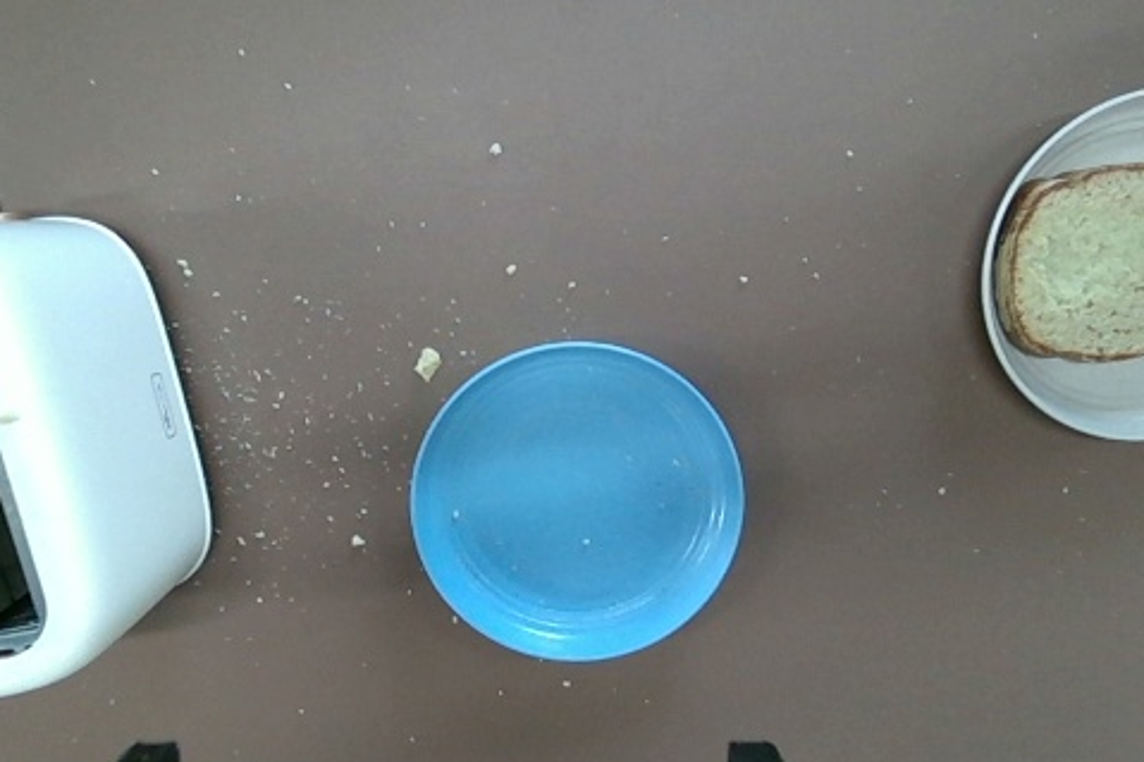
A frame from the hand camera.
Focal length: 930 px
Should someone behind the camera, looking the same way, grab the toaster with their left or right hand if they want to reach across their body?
right
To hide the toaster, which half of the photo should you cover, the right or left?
left
